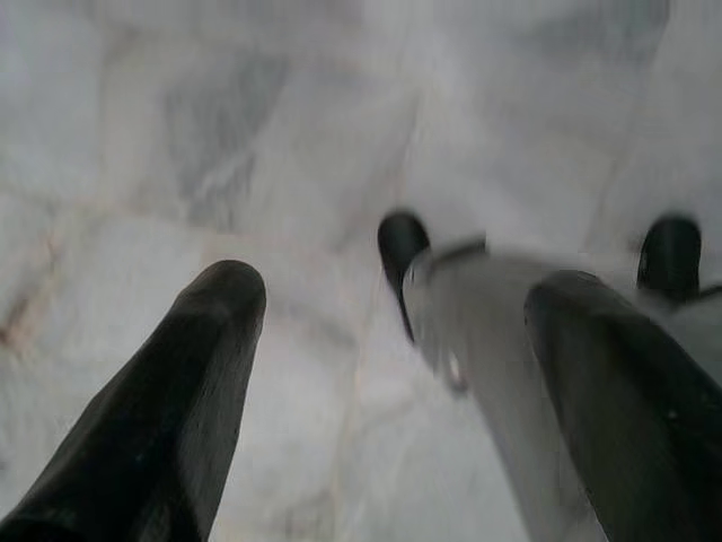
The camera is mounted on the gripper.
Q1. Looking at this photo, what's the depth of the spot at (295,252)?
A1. 60.3 centimetres.

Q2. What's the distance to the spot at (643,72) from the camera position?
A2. 56.9 centimetres.

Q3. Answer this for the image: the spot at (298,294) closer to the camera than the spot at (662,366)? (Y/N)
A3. N.

